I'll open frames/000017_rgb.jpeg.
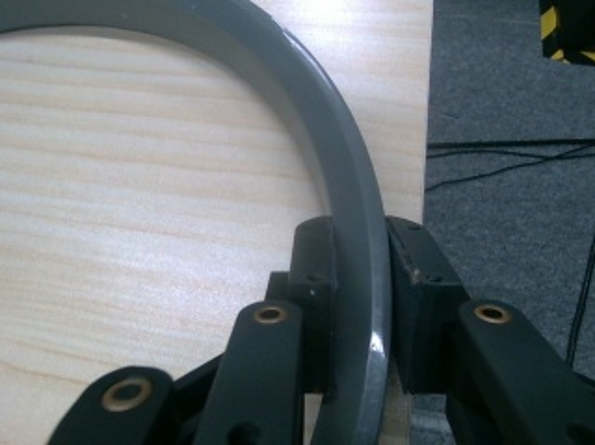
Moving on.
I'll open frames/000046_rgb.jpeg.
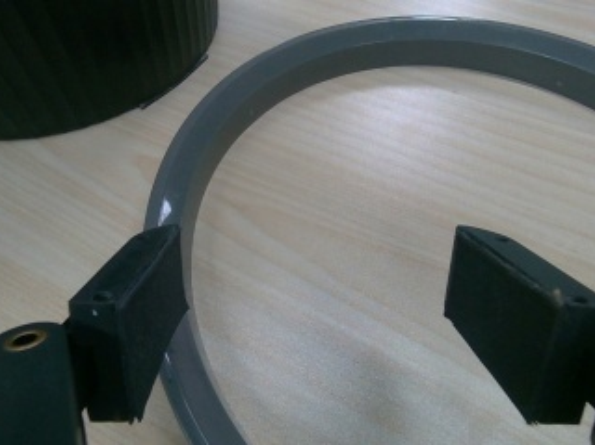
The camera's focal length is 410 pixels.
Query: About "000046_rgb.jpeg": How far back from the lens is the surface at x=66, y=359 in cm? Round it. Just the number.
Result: 6
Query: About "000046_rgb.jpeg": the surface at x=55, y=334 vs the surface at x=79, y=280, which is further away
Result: surface at x=79, y=280
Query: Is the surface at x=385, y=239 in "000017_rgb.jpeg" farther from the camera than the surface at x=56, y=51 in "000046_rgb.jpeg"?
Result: No
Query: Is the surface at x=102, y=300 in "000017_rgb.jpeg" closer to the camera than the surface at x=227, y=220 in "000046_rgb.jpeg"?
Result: Yes
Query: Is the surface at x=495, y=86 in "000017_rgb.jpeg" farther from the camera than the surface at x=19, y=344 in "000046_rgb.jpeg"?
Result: Yes
